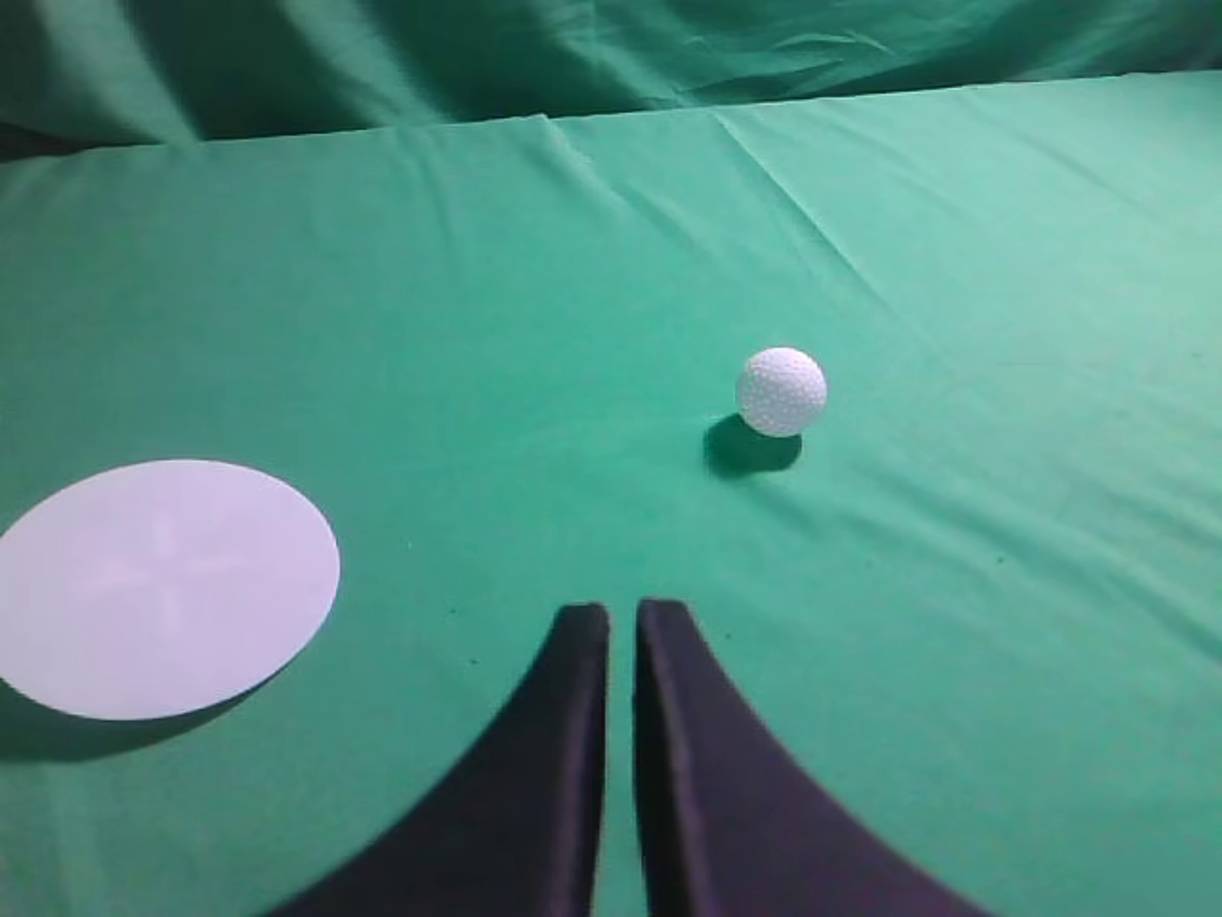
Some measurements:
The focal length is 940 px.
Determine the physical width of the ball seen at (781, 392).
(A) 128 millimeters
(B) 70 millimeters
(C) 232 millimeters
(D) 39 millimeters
D

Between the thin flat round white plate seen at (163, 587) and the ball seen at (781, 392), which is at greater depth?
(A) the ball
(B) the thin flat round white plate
A

